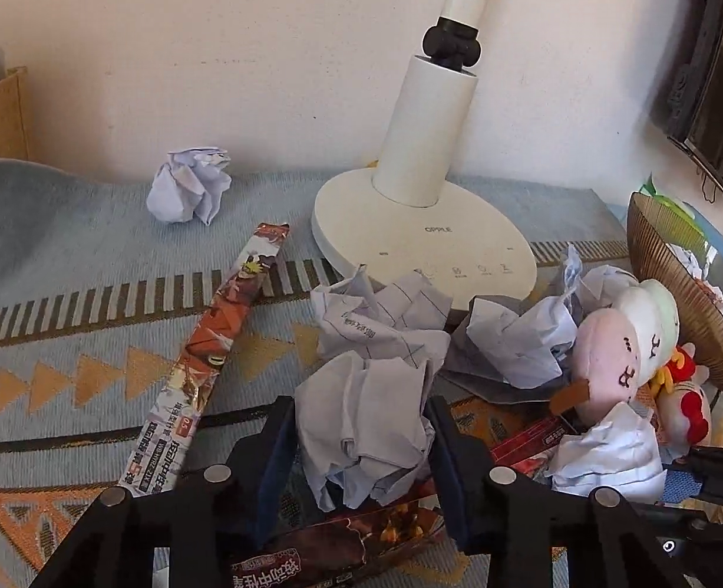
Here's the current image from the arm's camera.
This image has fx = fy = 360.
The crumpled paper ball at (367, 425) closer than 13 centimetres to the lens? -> yes
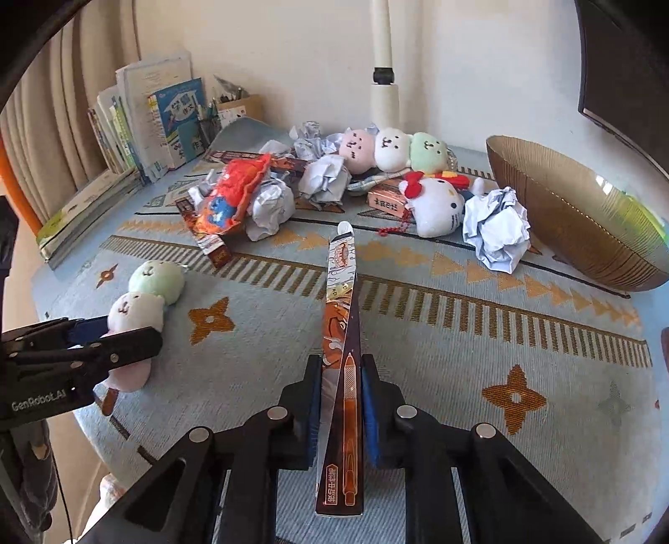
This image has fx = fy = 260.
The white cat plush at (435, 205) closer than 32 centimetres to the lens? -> yes
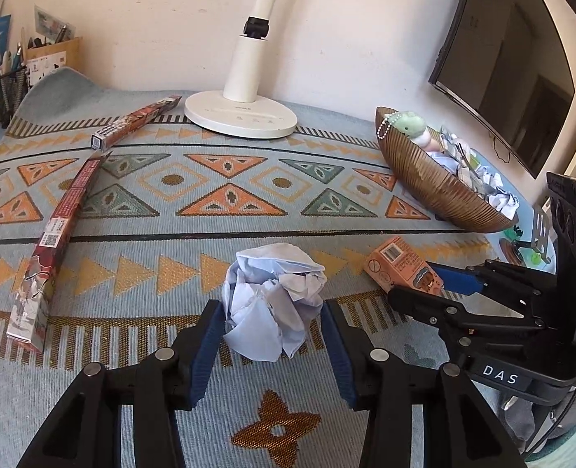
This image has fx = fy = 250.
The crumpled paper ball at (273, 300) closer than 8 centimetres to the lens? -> no
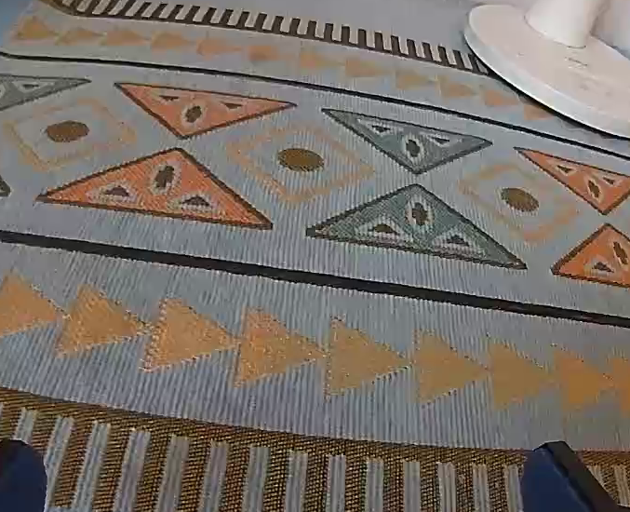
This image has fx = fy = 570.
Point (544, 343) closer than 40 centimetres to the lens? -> yes
